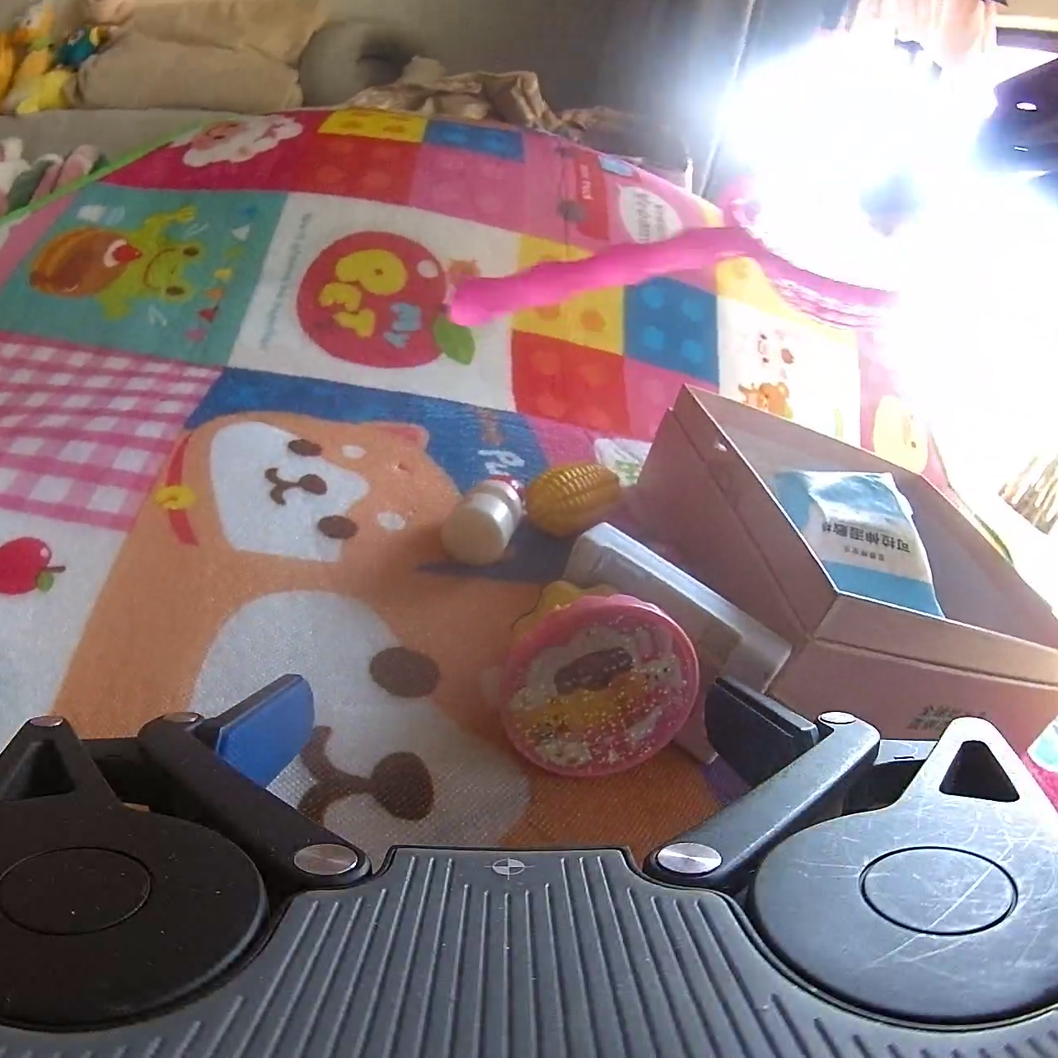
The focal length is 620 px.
true distance the small white bottle @ (x=484, y=523) to the cardboard box @ (x=917, y=647) (millimetres)	169
object width the small white bottle @ (x=484, y=523) (millimetres)	25
farther from viewpoint the small white bottle @ (x=484, y=523) vs the cardboard box @ (x=917, y=647)	small white bottle
foreground pick, the round pink glitter toy @ (x=600, y=684) vs the yellow toy corn @ (x=575, y=494)	round pink glitter toy
